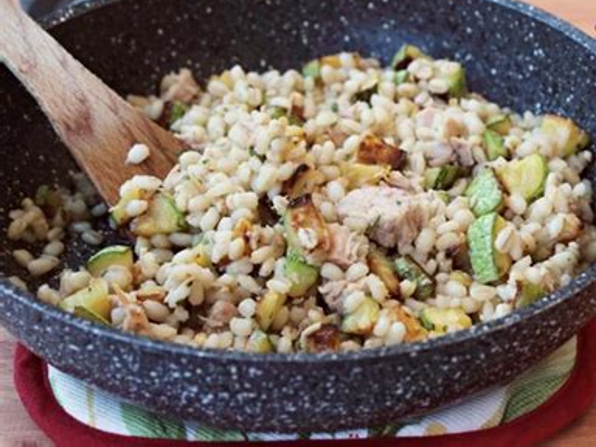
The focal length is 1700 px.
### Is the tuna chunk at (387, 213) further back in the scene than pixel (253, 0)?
no

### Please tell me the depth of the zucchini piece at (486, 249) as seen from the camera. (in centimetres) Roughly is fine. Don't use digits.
sixty-four centimetres

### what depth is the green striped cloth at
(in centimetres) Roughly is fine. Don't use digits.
sixty centimetres

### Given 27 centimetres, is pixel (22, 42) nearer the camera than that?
no

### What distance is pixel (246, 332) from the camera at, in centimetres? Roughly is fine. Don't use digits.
sixty-one centimetres

